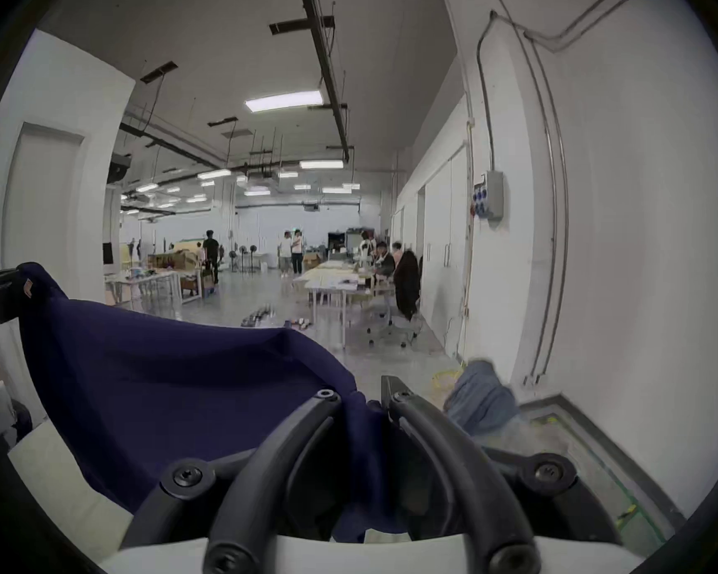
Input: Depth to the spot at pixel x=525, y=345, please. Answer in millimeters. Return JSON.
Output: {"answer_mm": 1319}
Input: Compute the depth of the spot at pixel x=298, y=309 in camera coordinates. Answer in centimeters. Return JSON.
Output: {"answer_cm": 427.1}
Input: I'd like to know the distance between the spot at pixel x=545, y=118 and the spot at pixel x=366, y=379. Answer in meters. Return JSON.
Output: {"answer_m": 2.681}
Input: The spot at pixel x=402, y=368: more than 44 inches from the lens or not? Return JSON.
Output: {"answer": true}
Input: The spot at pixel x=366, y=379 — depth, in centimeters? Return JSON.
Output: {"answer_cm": 215.1}
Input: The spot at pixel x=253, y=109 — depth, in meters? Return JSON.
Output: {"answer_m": 2.720}
